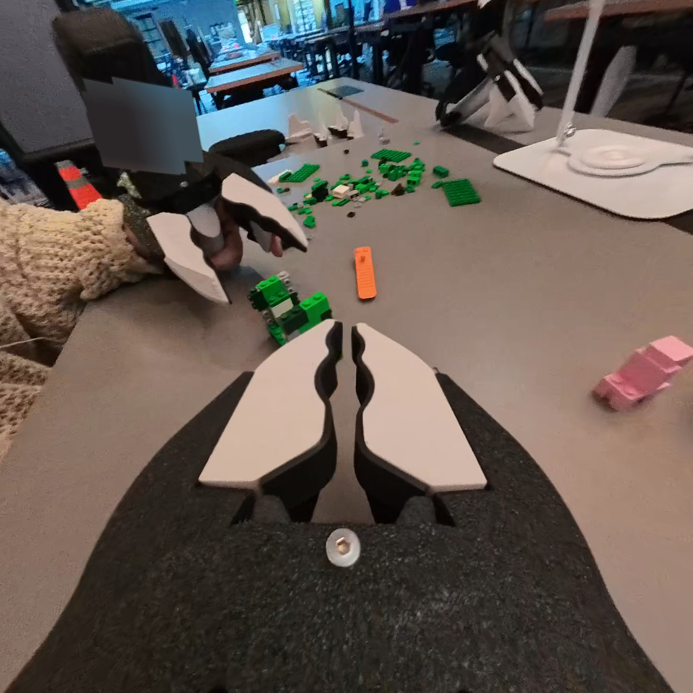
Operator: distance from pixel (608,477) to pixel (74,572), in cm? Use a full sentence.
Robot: The 3D distance between pixel (608,477) and pixel (74,572) comes to 27.5 cm.
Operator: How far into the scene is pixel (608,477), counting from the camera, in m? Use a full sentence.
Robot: Pixel (608,477) is at a depth of 0.141 m.
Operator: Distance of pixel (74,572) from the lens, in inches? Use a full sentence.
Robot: From the lens, pixel (74,572) is about 6.0 in away.
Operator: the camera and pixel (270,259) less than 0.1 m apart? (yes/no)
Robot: No
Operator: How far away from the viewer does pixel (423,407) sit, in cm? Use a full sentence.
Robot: Pixel (423,407) has a depth from the camera of 8.2 cm.
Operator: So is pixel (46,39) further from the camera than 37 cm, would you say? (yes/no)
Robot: Yes
